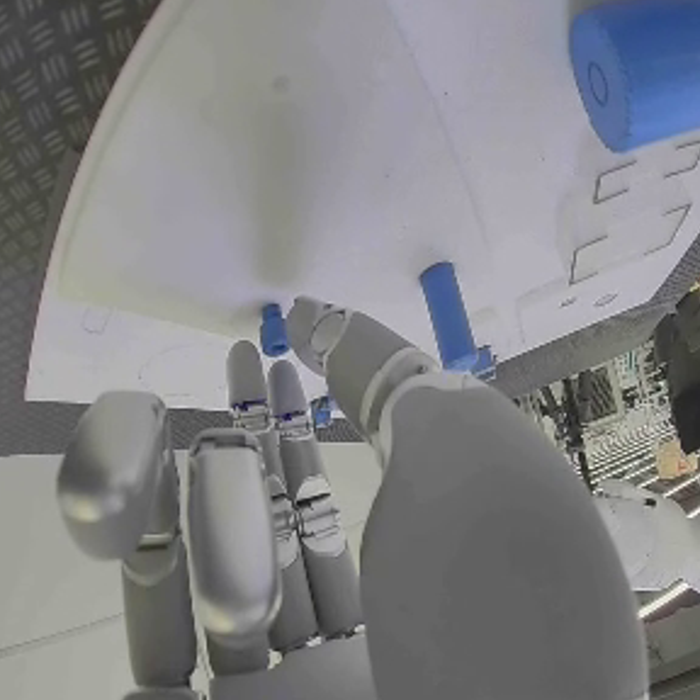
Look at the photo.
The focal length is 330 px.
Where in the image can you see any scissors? I can't see the scissors here.
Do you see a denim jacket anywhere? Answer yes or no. No
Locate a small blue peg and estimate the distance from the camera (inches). <273, 329>, 5 inches
